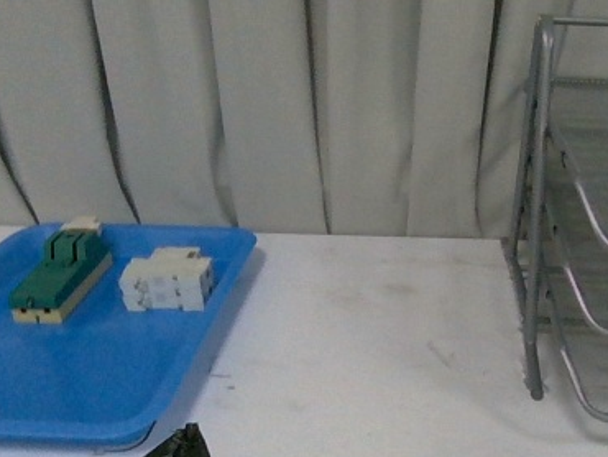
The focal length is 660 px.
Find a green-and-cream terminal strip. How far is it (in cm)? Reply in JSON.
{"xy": [59, 272], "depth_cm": 62.6}
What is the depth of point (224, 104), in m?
0.659
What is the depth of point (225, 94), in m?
0.653
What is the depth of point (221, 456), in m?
0.459
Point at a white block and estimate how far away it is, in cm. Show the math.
Pixel: (168, 283)
Endpoints: (120, 279), (212, 279)
Size in the image = 212 - 120 = 92 px
True size ~ 8.4 cm
Distance from the camera = focal length * true size / size in the image = 660 * 8.4 / 92 = 60.3 cm
